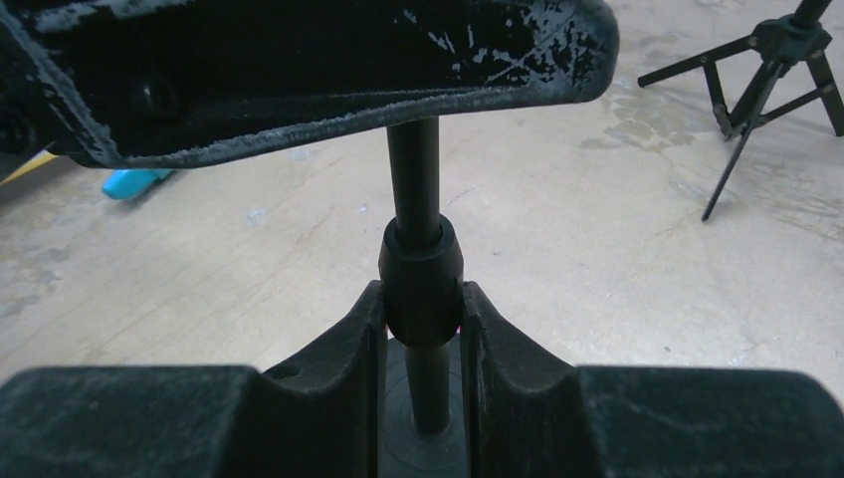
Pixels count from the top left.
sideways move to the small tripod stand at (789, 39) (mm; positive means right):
+223
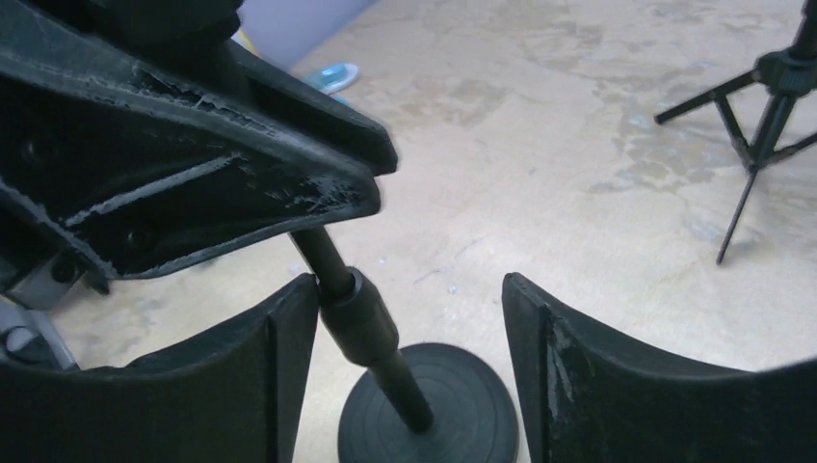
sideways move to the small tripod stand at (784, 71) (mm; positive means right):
+218
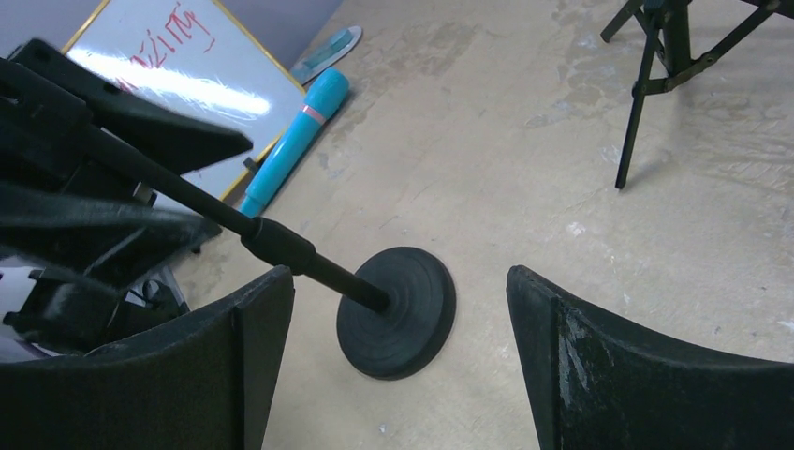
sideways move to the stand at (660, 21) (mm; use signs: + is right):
+148
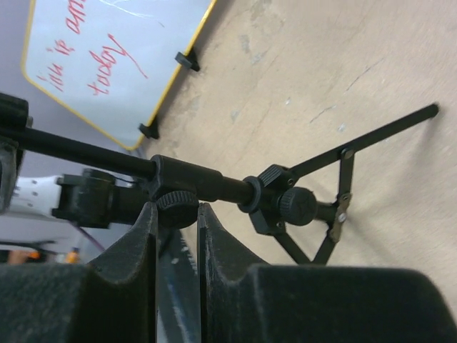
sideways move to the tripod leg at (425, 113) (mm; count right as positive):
+152
